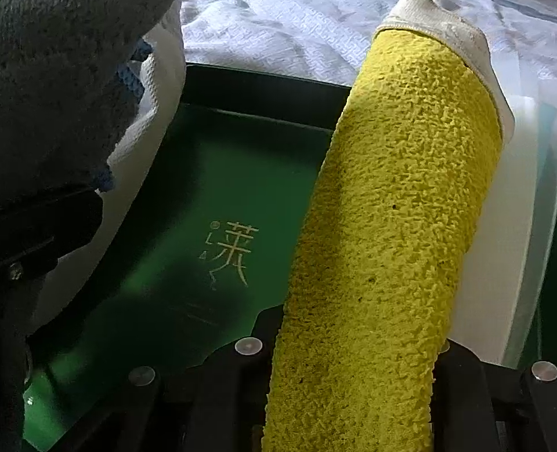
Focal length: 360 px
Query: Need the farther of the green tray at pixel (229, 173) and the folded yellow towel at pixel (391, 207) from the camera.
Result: the green tray
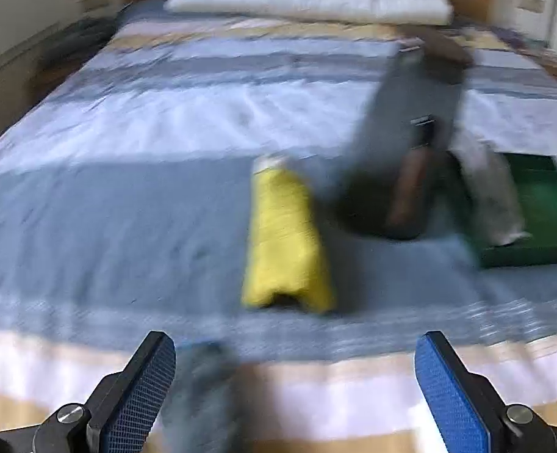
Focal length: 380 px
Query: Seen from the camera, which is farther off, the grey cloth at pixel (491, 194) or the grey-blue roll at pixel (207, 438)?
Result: the grey cloth
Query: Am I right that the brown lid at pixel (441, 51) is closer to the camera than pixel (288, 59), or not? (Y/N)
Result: Y
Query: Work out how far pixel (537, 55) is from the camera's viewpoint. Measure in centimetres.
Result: 138.4 centimeters
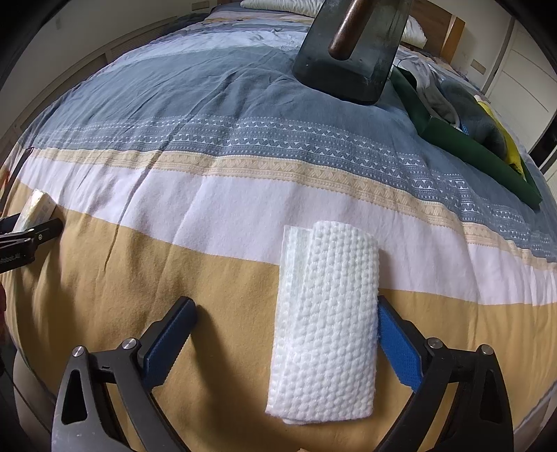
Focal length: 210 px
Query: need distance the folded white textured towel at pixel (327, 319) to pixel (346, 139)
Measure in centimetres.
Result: 15.3 centimeters
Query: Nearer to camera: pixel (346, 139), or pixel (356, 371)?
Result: pixel (356, 371)
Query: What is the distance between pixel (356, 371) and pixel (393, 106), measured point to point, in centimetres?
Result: 30.8 centimeters
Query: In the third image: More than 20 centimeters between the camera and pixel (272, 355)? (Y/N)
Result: N
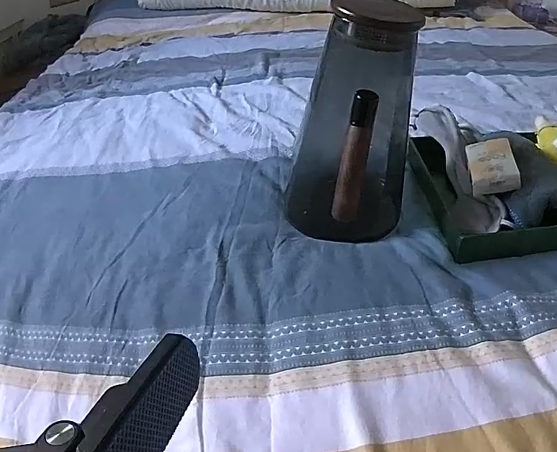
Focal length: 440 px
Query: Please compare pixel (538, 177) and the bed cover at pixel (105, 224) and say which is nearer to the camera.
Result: pixel (538, 177)
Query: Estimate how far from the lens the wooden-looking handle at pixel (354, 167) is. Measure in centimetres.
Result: 36.1 centimeters
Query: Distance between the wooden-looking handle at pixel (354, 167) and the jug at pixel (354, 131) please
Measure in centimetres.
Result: 3.0 centimeters
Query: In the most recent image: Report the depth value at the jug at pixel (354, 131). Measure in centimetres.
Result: 35.1 centimeters
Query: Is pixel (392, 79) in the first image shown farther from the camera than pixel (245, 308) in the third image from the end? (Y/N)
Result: N
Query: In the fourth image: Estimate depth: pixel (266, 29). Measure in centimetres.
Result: 121.6 centimeters
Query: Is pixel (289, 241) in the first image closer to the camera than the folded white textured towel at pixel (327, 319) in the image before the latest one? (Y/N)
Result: N
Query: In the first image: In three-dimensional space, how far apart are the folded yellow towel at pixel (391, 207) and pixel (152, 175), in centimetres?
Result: 13.9 centimeters
